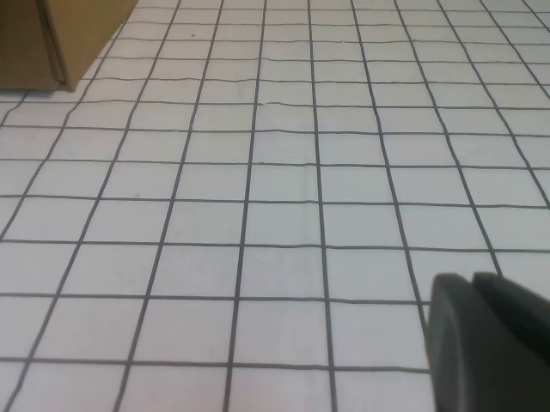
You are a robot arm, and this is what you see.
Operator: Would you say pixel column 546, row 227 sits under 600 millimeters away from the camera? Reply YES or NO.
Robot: YES
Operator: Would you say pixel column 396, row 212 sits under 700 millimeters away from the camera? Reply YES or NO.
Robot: YES
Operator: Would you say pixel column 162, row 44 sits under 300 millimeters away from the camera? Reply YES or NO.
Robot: NO
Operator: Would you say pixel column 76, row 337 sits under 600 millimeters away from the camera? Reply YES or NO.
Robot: YES
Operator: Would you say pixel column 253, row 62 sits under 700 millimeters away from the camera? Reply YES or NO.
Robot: YES
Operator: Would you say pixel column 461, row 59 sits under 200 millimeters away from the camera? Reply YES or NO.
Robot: NO
